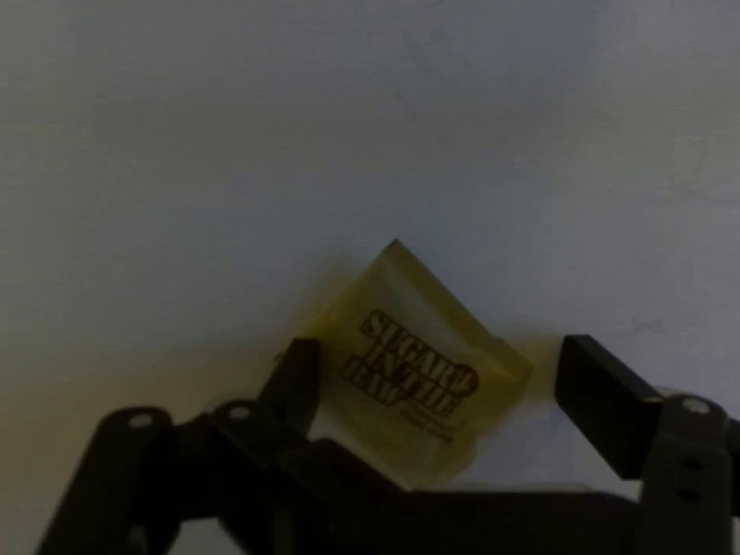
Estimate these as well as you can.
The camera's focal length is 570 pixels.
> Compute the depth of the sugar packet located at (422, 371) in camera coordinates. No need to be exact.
about 14 cm
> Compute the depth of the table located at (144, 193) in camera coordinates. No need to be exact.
about 15 cm
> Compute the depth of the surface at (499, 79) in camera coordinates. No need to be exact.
about 15 cm
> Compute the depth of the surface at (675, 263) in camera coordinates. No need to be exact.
about 16 cm
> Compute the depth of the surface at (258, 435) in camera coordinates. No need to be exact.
about 11 cm
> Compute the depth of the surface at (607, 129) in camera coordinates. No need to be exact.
about 16 cm
